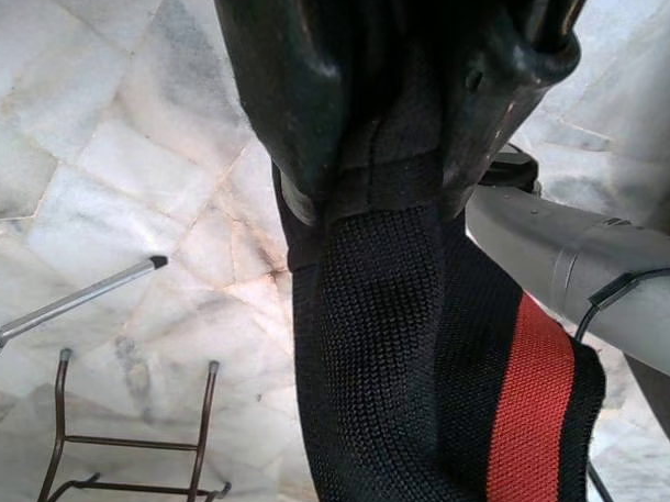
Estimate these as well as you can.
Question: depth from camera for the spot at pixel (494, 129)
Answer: Roughly 6.4 centimeters

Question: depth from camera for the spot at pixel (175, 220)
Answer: Roughly 93.5 centimeters

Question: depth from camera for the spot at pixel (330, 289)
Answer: Roughly 6.9 centimeters

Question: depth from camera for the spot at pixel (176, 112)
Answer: Roughly 81.8 centimeters

